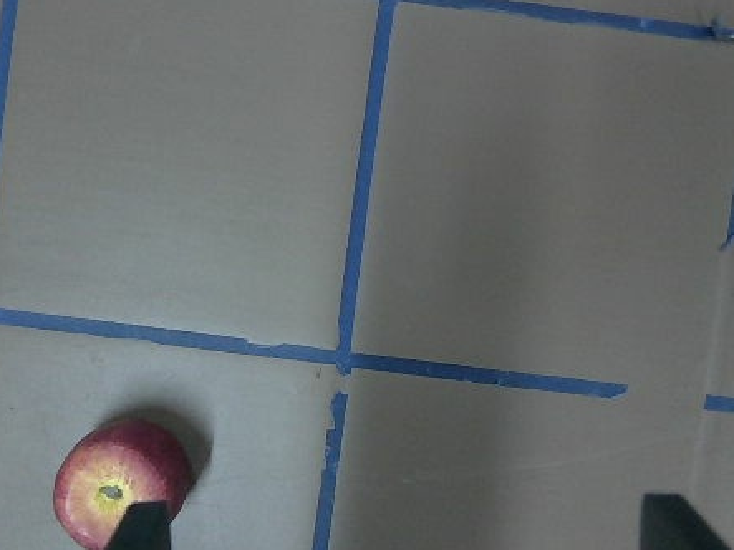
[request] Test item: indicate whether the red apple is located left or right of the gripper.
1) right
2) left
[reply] 2
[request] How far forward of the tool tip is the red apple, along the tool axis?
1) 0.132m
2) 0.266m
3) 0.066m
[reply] 2
